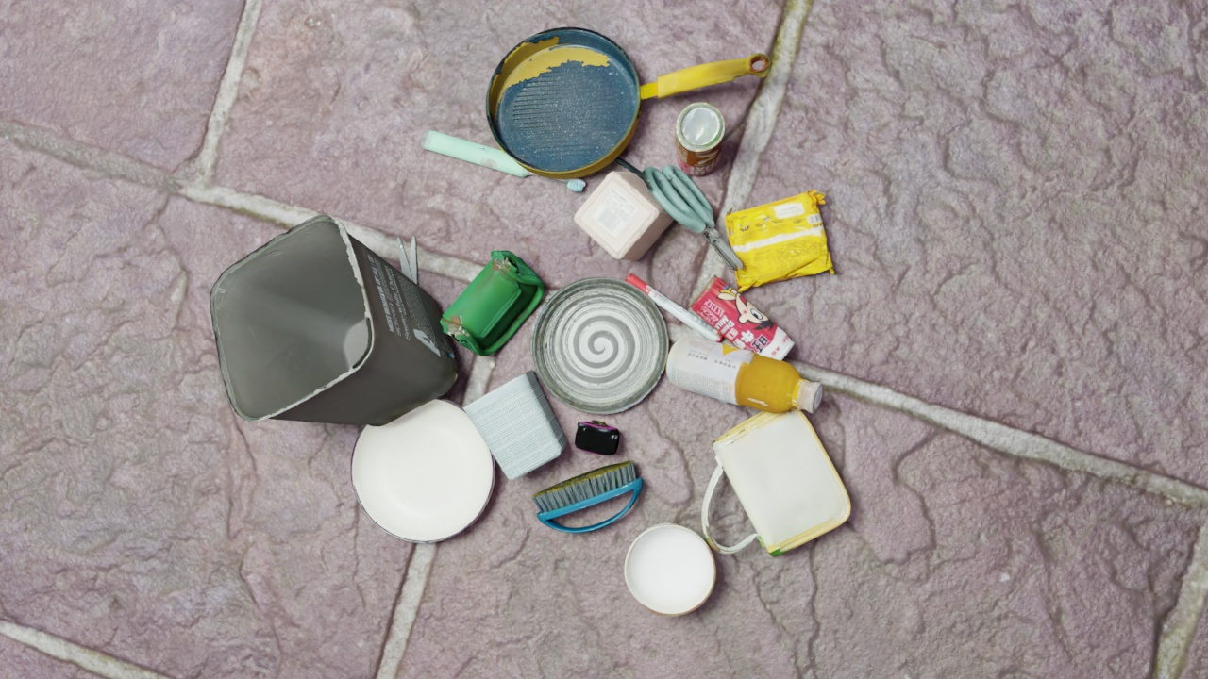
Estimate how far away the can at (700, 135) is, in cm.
105.2
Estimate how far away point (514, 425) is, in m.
1.057
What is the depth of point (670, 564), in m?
1.064
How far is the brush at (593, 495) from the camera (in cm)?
110.7
